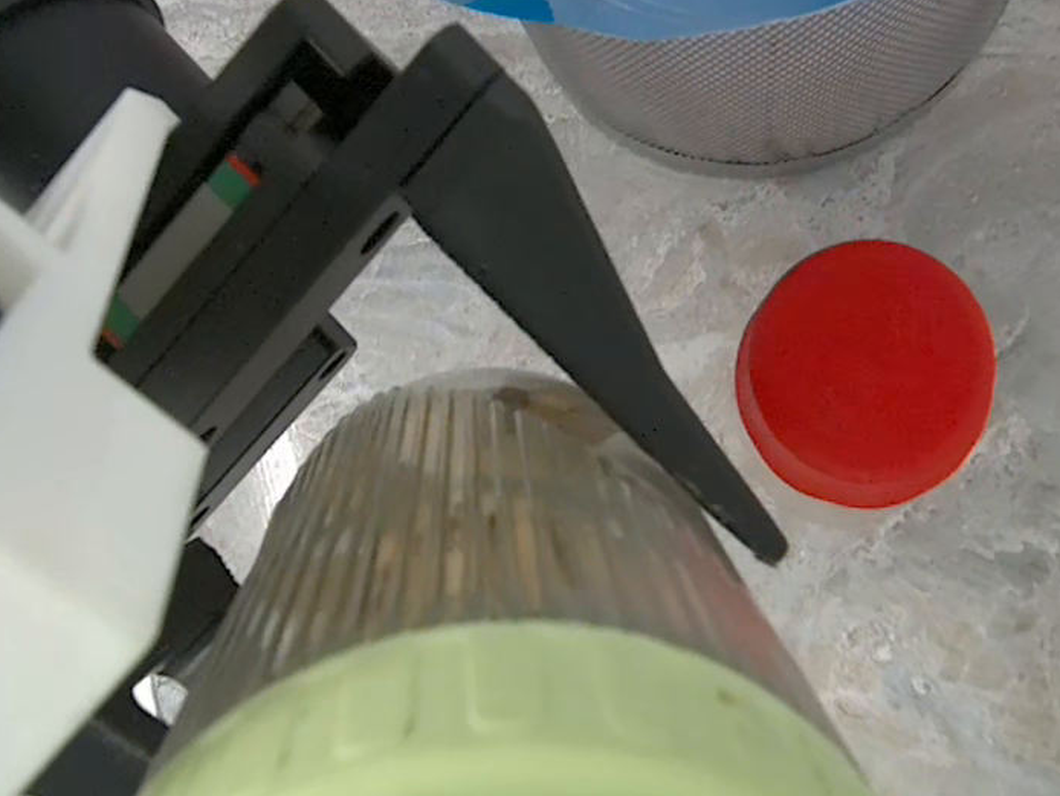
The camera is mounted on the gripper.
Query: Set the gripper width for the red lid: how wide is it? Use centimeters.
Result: 7.2
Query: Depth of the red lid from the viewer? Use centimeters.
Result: 28.8
